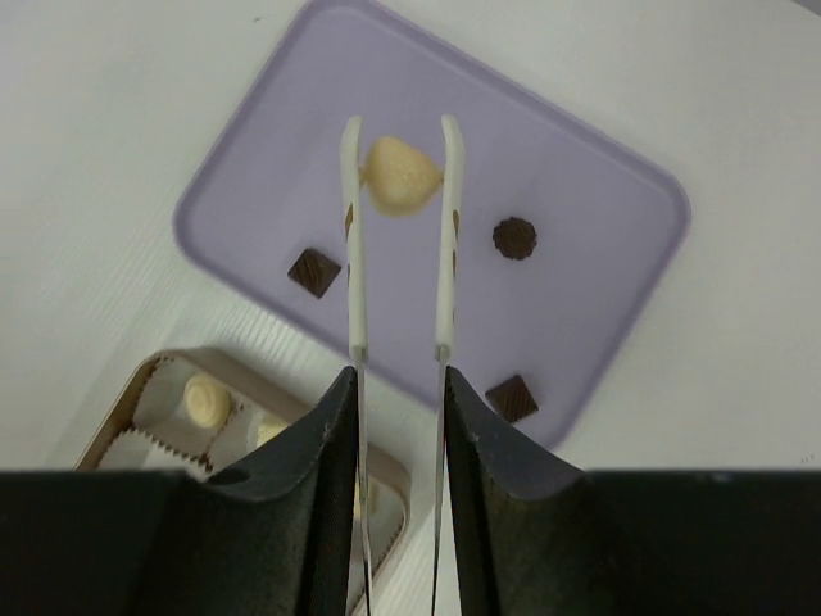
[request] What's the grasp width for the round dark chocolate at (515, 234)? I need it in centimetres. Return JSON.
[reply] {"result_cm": 3.0}
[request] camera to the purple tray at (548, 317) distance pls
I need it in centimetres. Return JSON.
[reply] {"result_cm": 34.6}
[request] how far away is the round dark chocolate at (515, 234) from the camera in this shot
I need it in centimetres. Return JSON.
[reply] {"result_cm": 33.5}
